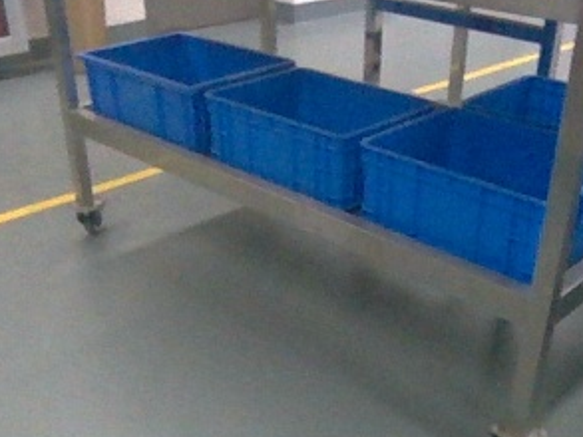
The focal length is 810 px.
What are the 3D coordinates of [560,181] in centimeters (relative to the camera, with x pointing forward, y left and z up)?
(121.6, -40.6, 5.5)

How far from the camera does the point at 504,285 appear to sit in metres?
1.366

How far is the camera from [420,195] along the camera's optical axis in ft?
4.887

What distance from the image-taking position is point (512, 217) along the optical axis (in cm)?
135.7

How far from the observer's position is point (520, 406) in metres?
1.401

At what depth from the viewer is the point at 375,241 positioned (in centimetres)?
154.7

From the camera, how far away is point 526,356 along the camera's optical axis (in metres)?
1.350

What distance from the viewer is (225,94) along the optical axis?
1.939 m

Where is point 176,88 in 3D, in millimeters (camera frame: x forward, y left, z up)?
(1926, 264, 297)

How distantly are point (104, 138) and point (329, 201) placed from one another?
0.776 metres

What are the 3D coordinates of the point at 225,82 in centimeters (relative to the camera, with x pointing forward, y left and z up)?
(196.6, 15.3, 31.8)

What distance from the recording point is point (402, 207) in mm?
1528

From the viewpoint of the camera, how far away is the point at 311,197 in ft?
5.589
